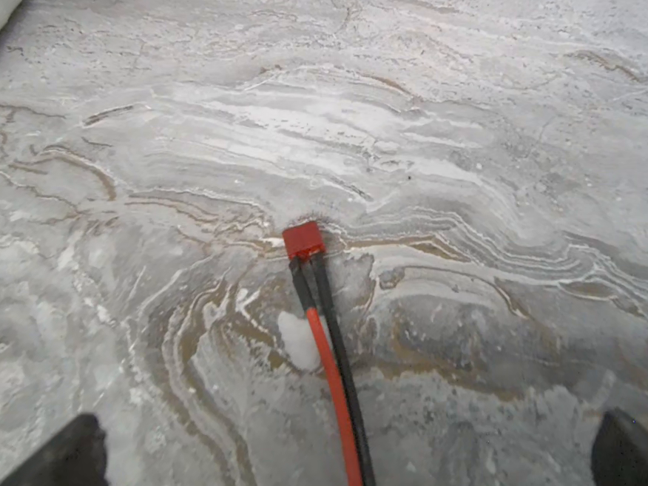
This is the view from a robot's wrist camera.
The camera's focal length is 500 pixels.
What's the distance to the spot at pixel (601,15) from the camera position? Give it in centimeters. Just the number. 23.1
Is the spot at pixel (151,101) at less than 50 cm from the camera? Yep.
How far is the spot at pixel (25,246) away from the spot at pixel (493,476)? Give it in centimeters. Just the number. 18.9
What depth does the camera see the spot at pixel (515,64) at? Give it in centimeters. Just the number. 22.2
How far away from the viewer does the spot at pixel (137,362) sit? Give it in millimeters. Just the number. 180
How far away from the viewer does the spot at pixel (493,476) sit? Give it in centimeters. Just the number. 14.6
